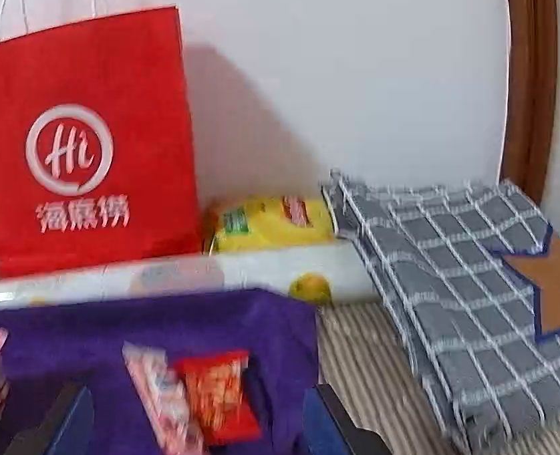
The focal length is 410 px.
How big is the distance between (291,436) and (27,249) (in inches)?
12.71

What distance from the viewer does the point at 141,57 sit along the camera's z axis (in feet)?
1.012

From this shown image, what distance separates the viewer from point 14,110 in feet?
1.001

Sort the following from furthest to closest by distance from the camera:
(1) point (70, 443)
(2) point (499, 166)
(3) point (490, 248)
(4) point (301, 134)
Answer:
(2) point (499, 166) > (4) point (301, 134) > (3) point (490, 248) > (1) point (70, 443)

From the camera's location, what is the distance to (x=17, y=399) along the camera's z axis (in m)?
0.251

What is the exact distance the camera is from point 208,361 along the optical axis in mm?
282

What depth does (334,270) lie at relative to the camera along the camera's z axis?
38.2 centimetres

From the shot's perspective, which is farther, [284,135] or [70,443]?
[284,135]

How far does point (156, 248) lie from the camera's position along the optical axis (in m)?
0.388

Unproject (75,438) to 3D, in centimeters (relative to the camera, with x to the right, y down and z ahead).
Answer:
(-4.7, 5.0, 8.0)

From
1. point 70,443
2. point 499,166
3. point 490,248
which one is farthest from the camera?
point 499,166

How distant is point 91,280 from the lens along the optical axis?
33.8cm

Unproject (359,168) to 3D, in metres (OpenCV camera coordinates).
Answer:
(0.105, -0.078, 0.529)

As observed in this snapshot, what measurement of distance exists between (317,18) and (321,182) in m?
0.206

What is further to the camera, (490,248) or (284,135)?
(284,135)

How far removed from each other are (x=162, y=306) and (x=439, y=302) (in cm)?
22.9

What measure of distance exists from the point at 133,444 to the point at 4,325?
18.0 centimetres

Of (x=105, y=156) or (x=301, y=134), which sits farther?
(x=301, y=134)

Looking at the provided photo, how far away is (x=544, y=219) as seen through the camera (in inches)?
16.70

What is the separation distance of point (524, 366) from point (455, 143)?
0.349 m

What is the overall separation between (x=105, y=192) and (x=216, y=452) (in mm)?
250

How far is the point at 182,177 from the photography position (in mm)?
364

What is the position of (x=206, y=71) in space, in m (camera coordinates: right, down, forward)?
(-0.076, -0.181, 0.443)
